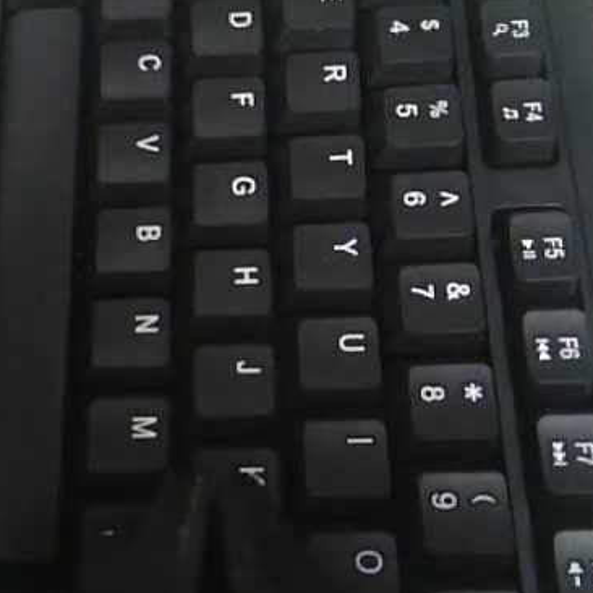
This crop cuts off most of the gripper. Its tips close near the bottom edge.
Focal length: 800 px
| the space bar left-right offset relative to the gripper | left 3.4 centimeters |
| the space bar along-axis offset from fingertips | 4.1 centimeters |
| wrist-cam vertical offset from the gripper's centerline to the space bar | up 2.4 centimeters |
